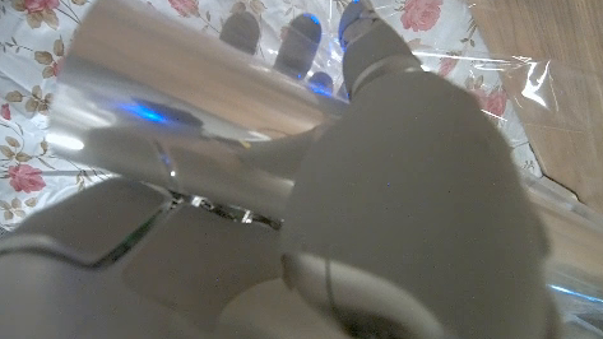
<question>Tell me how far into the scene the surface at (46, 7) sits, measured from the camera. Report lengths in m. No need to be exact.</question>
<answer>0.37 metres</answer>
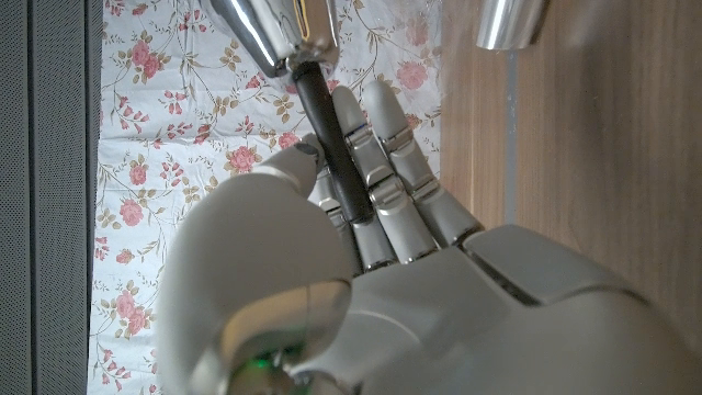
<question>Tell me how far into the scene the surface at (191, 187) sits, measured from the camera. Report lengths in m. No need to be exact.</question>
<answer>0.58 metres</answer>
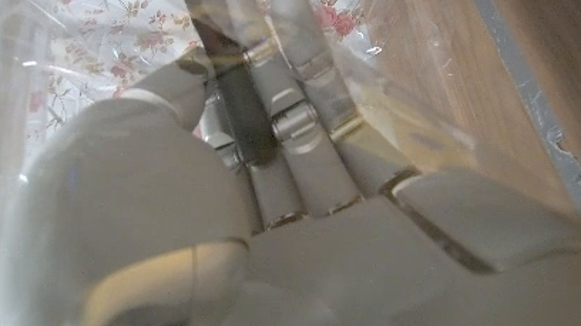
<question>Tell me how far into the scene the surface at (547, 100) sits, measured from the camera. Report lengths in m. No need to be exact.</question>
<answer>0.25 metres</answer>
